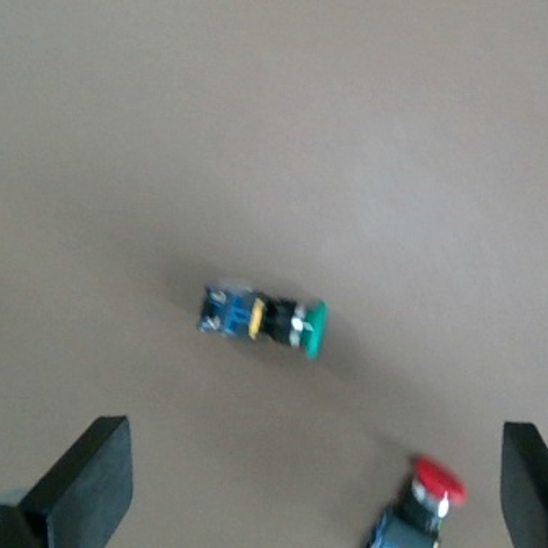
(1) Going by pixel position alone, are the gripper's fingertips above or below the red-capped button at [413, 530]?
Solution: above
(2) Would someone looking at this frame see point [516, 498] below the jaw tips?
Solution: yes
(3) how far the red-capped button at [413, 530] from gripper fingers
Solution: 28.5 cm
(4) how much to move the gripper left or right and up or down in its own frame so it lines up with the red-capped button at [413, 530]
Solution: 4.4 cm to the right; 17.5 cm down
